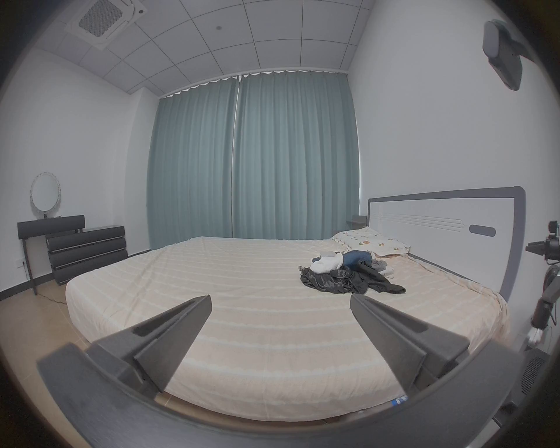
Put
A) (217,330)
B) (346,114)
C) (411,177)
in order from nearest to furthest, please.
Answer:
(217,330)
(411,177)
(346,114)

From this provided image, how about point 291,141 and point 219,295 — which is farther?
point 291,141

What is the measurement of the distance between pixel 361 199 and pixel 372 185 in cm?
31.3

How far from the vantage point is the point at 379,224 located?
130.5cm

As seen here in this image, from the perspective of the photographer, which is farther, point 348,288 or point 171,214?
point 171,214

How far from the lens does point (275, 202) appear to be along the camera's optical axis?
193.5 cm

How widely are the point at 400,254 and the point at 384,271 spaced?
15.89 inches

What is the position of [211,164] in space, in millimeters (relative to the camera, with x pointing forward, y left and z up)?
(1932, 960, 831)

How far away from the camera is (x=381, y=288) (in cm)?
52.8

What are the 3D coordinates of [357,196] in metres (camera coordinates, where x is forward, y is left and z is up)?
(1.866, -1.036, 0.366)

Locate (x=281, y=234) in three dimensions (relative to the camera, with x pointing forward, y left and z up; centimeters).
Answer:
(197.3, -3.2, -13.4)

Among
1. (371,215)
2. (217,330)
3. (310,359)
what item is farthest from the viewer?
(371,215)

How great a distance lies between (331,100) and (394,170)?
1.47 meters

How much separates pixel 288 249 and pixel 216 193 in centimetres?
135.4

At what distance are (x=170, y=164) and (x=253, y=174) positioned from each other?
141.0cm

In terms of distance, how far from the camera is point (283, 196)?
6.293ft

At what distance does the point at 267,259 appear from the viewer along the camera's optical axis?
97.6 cm

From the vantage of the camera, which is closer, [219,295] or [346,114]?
[219,295]

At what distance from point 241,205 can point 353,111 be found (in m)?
2.06

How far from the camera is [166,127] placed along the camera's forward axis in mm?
1901

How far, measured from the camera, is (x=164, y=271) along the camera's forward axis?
2.235 ft

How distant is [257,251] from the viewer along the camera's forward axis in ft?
3.82

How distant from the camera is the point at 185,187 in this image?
6.540ft
